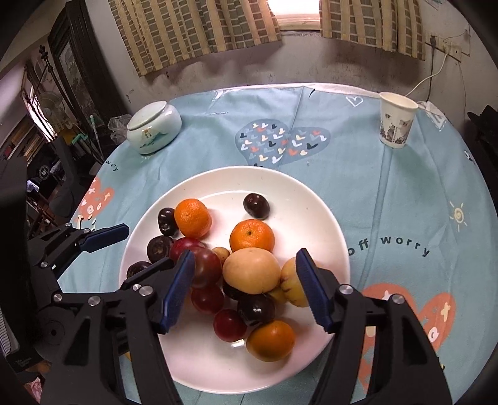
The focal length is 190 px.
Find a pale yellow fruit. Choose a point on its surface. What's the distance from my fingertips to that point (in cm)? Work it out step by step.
Where the fingertips would meet: at (248, 256), depth ≈ 12.9 cm
Pale yellow fruit: at (251, 269), depth ≈ 13.6 cm
Ahead = object depth - fingertip depth = 13.6 - 12.9 = 0.7 cm
Right of the fingertips ≈ 0.3 cm
Down from the fingertips ≈ 1.2 cm
Total distance = sqrt(ahead^2 + right^2 + down^2) = sqrt(0.7^2 + 0.3^2 + 1.2^2) = 1.4 cm
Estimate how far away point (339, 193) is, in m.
0.23
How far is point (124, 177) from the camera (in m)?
0.36
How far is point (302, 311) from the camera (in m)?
0.15
